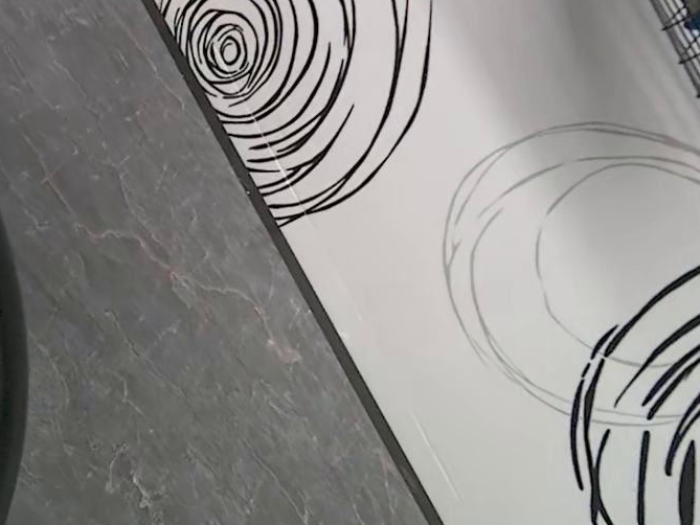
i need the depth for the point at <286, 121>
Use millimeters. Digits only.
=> 601
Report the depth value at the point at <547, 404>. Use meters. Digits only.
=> 0.591
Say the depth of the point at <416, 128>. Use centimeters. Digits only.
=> 56.4
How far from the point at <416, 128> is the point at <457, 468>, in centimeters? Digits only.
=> 26.5
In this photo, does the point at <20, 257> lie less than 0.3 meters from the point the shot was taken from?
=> No.
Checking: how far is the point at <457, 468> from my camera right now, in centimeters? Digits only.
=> 63.5
